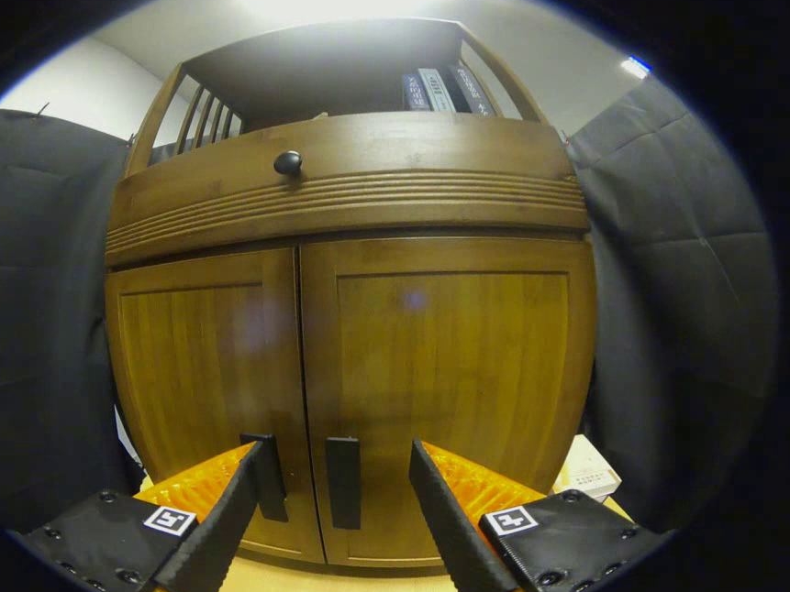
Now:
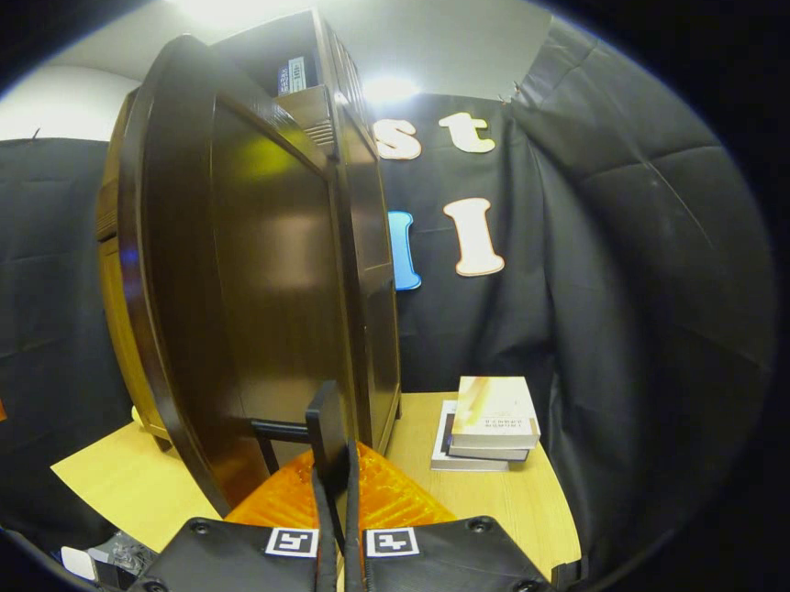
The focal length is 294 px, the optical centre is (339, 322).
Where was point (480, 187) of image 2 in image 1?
hidden
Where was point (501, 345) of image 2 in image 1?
hidden
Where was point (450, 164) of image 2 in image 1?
hidden
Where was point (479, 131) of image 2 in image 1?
hidden
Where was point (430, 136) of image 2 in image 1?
hidden
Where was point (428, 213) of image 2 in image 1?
hidden
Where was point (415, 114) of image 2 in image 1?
hidden
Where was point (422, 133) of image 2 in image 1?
hidden
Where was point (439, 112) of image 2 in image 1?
hidden
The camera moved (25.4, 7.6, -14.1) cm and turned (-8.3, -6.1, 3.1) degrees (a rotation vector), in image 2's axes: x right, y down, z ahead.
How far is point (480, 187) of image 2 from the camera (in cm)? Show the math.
Same point in image 1: hidden, so can't triangulate
Depth by eye ≈ 84.0 cm
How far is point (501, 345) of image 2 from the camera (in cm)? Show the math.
Same point in image 1: hidden, so can't triangulate
Depth by eye ≈ 89.1 cm
